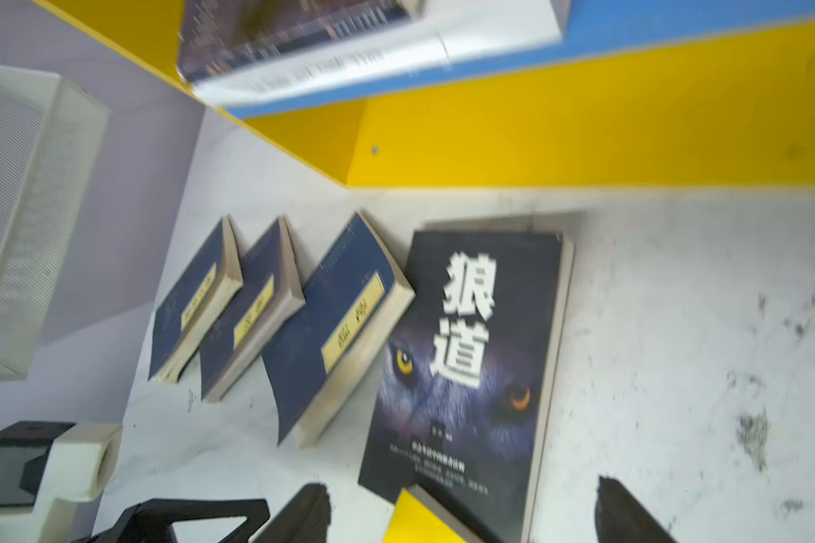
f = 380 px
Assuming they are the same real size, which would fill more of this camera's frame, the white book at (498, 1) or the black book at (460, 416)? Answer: the white book
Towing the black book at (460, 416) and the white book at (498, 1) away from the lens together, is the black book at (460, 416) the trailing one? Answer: no
